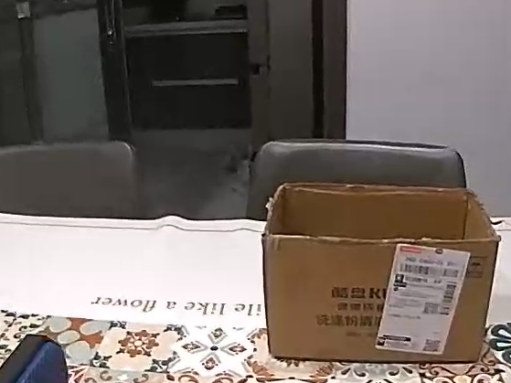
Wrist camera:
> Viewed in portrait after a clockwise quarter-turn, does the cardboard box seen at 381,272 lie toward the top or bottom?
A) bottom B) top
A) bottom
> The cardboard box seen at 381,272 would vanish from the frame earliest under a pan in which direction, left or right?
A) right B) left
B) left
